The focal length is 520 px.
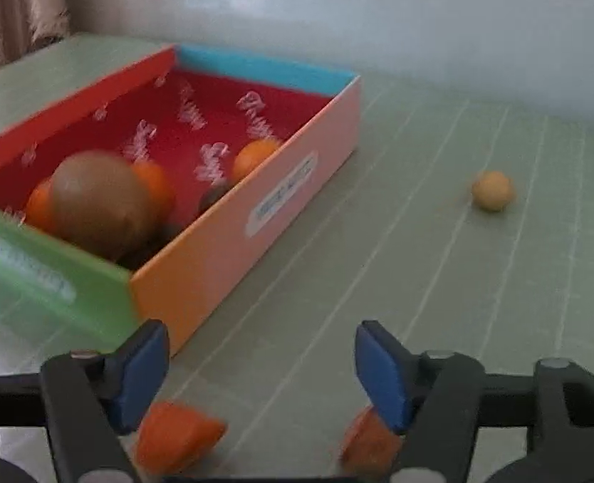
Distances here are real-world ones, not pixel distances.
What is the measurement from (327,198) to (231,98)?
0.136 meters

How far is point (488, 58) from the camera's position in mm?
470

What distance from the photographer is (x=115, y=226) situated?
0.226 meters

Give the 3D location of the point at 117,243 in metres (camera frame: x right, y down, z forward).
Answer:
(-0.080, 0.001, 0.229)

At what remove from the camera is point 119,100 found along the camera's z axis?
374mm

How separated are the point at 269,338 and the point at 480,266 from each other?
125 millimetres

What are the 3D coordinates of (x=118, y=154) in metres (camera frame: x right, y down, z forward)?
(-0.133, -0.064, 0.379)

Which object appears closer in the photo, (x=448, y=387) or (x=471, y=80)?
(x=448, y=387)

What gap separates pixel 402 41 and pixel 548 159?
20.9 centimetres

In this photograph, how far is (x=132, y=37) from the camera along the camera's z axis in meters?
0.686

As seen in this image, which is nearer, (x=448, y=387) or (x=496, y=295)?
(x=448, y=387)

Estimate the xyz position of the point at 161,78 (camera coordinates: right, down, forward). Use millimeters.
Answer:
(-110, -132, 408)

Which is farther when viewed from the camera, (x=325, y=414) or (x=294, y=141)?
(x=294, y=141)

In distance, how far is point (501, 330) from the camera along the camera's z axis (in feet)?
0.812

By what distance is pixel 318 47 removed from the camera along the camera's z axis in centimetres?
55.7

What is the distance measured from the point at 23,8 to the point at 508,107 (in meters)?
0.675

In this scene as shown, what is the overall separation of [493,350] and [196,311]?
141mm

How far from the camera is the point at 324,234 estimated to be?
12.21 inches

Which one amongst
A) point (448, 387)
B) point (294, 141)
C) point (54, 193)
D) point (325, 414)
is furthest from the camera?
point (294, 141)

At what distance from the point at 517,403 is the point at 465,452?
0.082 feet

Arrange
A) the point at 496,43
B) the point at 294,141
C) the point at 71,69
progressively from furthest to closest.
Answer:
the point at 71,69, the point at 496,43, the point at 294,141

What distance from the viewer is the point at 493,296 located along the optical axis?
26.6 cm

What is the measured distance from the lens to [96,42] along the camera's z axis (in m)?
0.625
